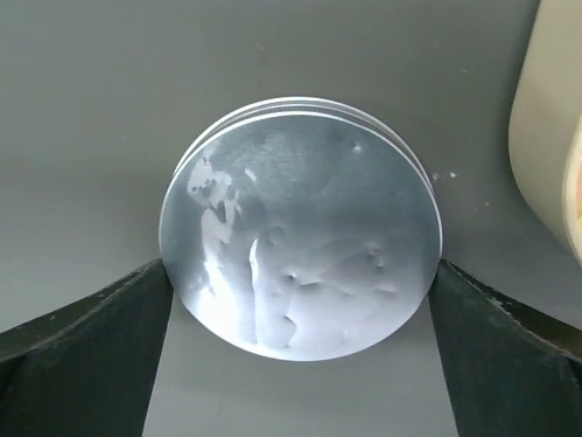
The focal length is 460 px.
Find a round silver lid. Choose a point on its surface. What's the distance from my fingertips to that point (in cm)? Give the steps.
Where the fingertips would meet: at (299, 271), depth ≈ 14.9 cm
Round silver lid: at (300, 231), depth ≈ 12.2 cm
Forward = object depth − fingertip depth = 12.2 − 14.9 = -2.7 cm
Right of the fingertips ≈ 0.1 cm
Down from the fingertips ≈ -1.4 cm
Straight-line distance = √(forward² + right² + down²) = √((-2.7)² + 0.1² + (-1.4)²) = 3.0 cm
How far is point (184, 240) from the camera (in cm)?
12.6
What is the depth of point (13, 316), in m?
0.16
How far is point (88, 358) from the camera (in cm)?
8.7
